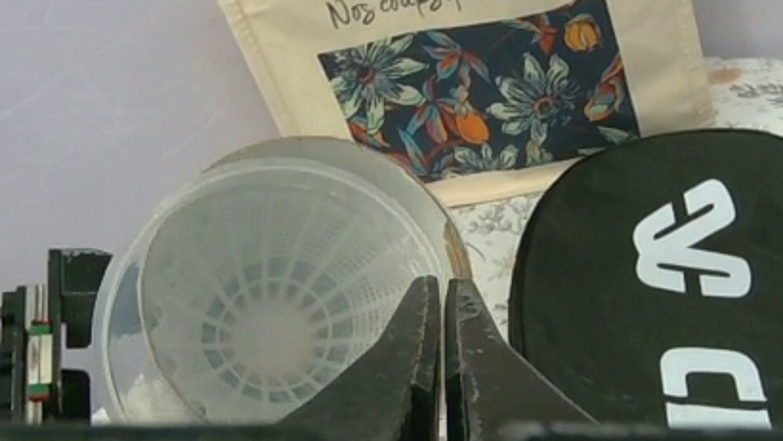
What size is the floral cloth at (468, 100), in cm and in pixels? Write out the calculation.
Real size: about 22.6 cm
Endpoints: (348, 127), (622, 66)
Apparent size = sqrt((622 - 348)^2 + (127 - 66)^2) = 281 px
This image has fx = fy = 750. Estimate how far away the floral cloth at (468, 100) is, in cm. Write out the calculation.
Depth = focal length * real size / apparent size = 750 * 22.6 / 281 = 60.3 cm
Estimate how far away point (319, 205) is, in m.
0.16
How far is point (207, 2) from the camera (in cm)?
64.9
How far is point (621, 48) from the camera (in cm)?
53.4
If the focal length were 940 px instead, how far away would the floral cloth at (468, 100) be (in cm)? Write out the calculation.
Depth = focal length * real size / apparent size = 940 * 22.6 / 281 = 75.6 cm
